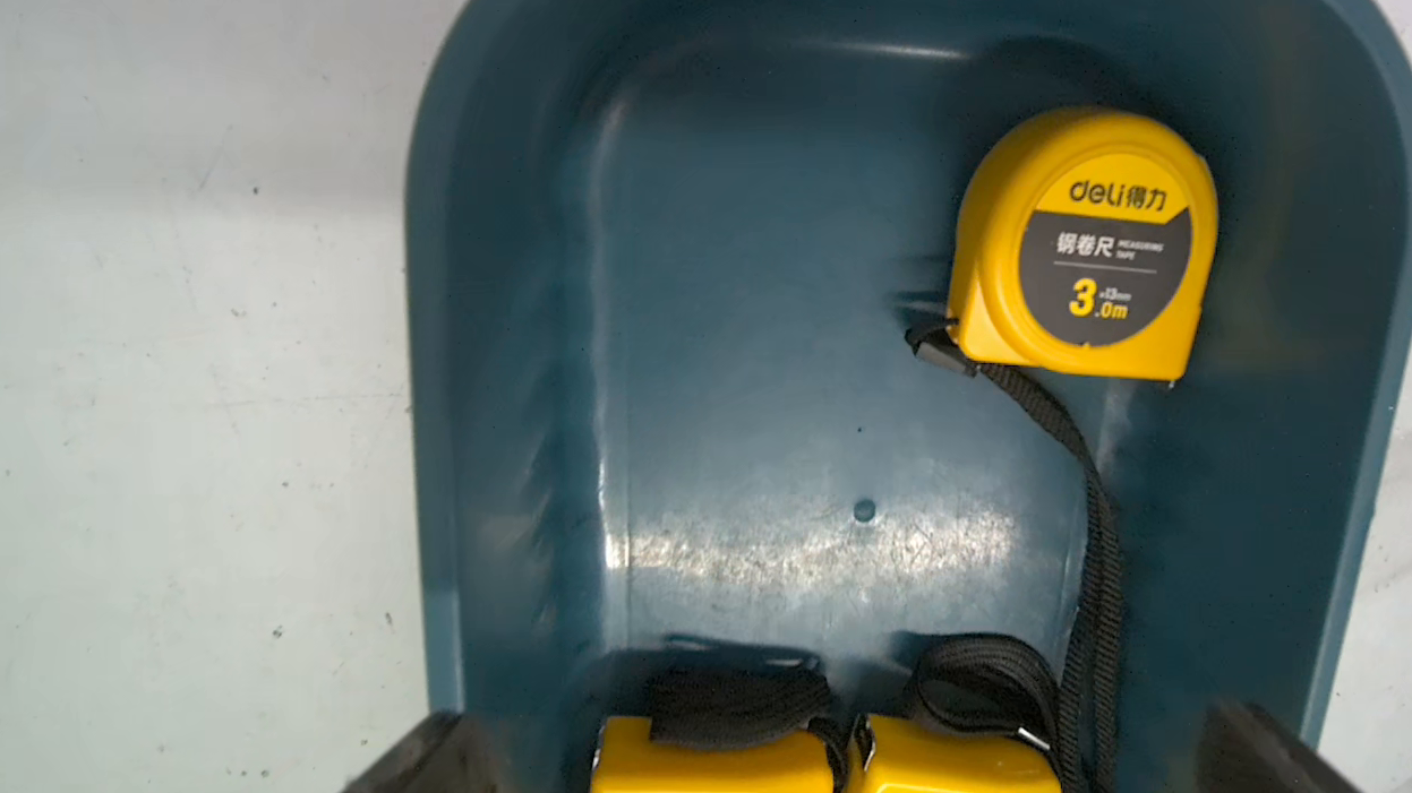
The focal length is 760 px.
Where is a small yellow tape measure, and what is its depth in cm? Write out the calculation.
Location: (1090, 198)
Edge pixels: (958, 223), (1211, 258)
Apparent span = √((1211 - 958)² + (258 - 223)²) = 255 px
Physical span ≈ 5.5 cm
Depth = focal length · physical span / apparent span = 760 · 5.5 / 255 = 16.4 cm
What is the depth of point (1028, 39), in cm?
16.9
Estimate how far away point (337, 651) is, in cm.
17.9
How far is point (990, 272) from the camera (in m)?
0.159
